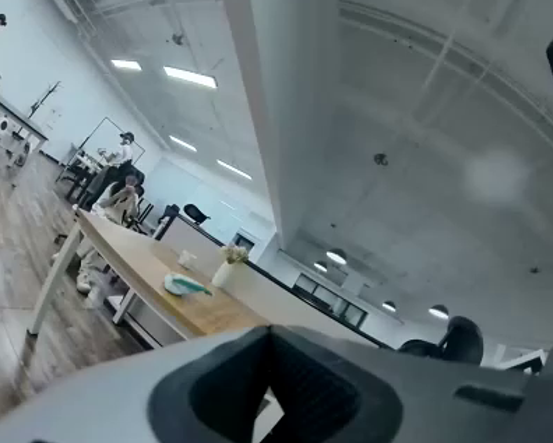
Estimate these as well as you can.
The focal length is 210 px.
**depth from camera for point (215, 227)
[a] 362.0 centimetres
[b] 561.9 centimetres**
[b] 561.9 centimetres

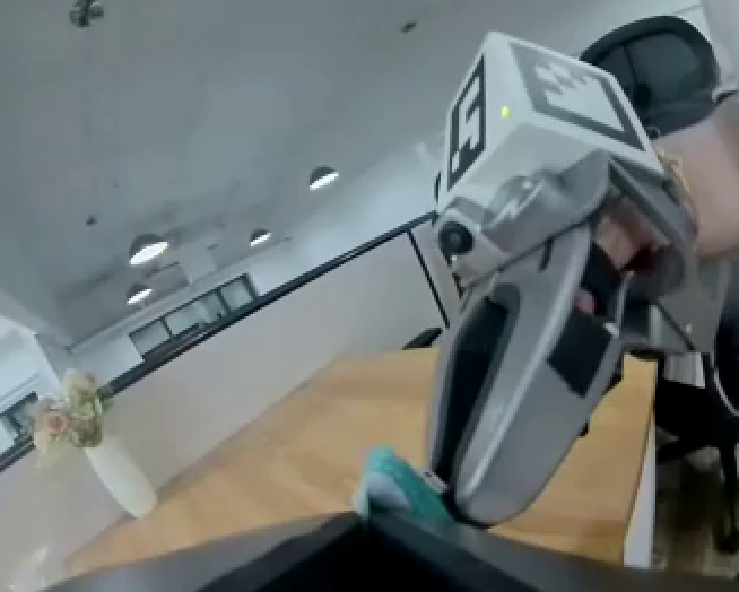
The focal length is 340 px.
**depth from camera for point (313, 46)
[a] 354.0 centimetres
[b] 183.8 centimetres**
[a] 354.0 centimetres

